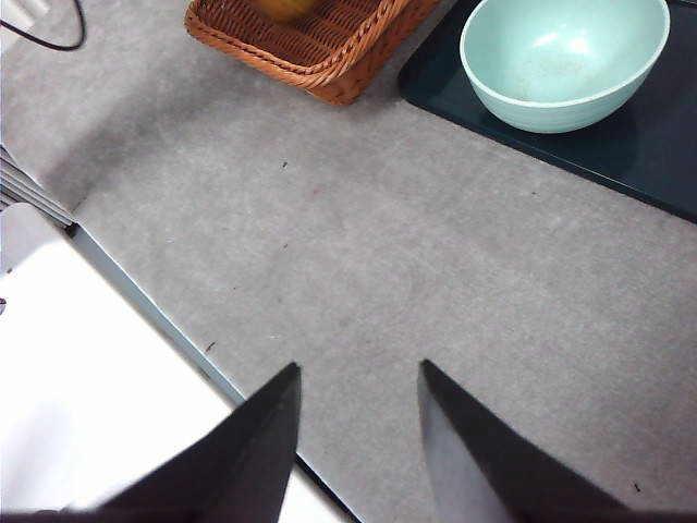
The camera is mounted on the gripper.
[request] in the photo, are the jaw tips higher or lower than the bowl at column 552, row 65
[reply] The jaw tips are lower in the photo.
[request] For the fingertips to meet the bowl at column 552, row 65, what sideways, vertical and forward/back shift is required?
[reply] The bowl at column 552, row 65 is 14.1 centimetres to the right, 7.4 centimetres up and 27.9 centimetres forward.
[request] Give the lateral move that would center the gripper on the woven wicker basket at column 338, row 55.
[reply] It comes to 1.4 centimetres to the left.
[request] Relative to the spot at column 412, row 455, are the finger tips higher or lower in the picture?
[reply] In the picture, the finger tips appear higher than the spot at column 412, row 455.
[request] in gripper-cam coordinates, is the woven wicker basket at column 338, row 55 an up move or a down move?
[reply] Up in the wrist-cam view.
